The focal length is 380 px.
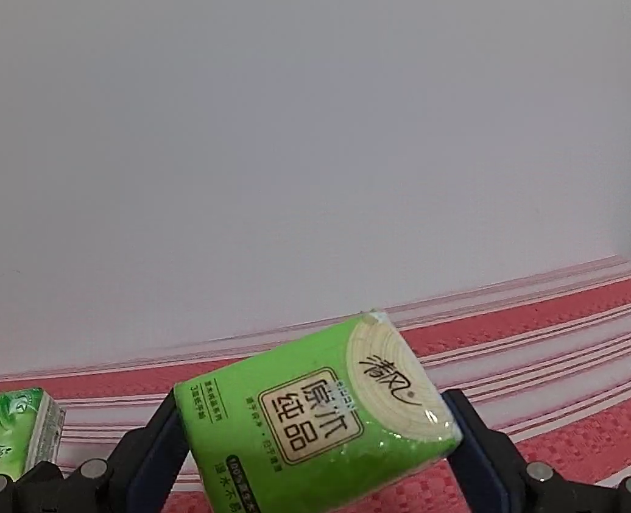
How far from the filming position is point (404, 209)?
37.0 centimetres

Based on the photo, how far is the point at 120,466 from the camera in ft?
0.233

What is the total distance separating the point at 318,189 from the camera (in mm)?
364

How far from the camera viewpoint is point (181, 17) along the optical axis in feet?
1.003

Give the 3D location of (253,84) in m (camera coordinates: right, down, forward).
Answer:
(-0.059, -0.163, 0.332)

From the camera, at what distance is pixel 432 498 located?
0.684 feet

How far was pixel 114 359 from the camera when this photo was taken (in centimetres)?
42.4

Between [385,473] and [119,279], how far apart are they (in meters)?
0.392

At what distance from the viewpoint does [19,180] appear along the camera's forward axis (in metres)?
0.355

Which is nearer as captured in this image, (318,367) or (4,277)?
(318,367)

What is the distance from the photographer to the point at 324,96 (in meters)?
0.337

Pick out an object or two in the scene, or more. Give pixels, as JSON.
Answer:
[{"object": "cloth", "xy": [615, 392]}]

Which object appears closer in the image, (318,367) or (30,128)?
(318,367)

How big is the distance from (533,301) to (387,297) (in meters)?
0.177

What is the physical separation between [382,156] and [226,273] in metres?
0.196

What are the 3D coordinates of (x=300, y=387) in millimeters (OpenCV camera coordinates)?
(-4, 35, 97)

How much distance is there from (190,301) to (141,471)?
340 mm

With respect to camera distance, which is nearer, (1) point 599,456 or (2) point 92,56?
(1) point 599,456
